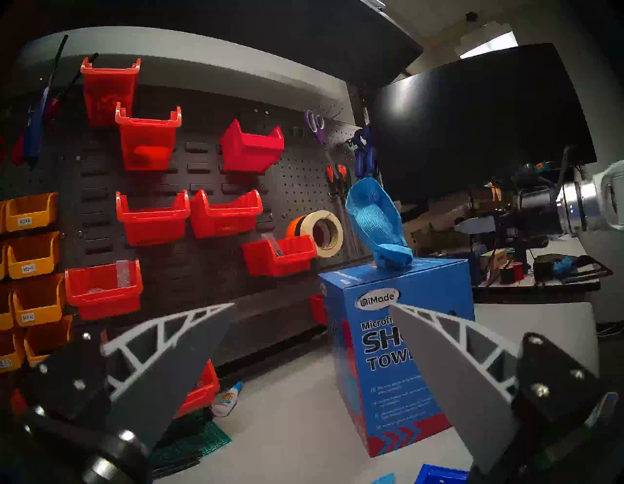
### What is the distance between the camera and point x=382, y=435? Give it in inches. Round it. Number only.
11

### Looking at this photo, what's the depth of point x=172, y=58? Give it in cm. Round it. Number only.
60

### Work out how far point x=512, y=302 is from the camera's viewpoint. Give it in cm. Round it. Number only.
78

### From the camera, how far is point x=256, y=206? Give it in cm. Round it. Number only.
44

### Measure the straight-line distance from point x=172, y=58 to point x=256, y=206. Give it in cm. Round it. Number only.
61

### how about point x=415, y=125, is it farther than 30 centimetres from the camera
yep

